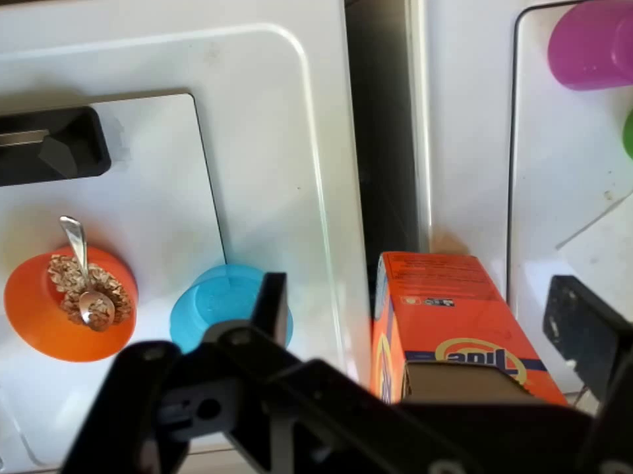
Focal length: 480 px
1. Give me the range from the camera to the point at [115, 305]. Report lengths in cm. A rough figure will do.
Approximately 50 cm.
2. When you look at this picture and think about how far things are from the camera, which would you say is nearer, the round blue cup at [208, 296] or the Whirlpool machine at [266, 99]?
The Whirlpool machine.
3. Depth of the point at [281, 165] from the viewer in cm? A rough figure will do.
Approximately 46 cm.
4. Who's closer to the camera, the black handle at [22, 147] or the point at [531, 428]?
The point at [531, 428].
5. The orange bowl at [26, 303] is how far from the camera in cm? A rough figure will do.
Approximately 48 cm.
